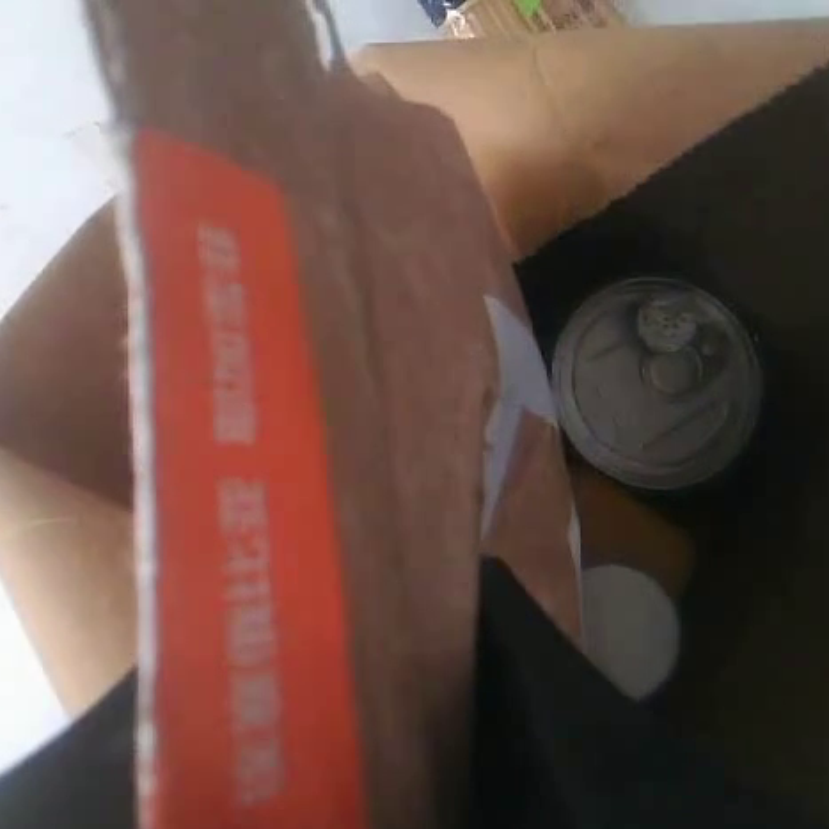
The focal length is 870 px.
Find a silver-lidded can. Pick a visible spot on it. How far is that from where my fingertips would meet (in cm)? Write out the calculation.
Where the fingertips would meet: pixel (364, 619), depth ≈ 12.0 cm
Silver-lidded can: pixel (657, 368), depth ≈ 27.9 cm
Forward = object depth − fingertip depth = 27.9 − 12.0 = 15.9 cm
Right of the fingertips ≈ 9.6 cm
Down from the fingertips ≈ -3.8 cm
Total distance = √(forward² + right² + down²) = √(15.9² + 9.6² + (-3.8)²) = 19.0 cm
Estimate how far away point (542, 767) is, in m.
0.073
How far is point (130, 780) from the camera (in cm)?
6.7
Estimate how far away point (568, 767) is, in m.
0.070
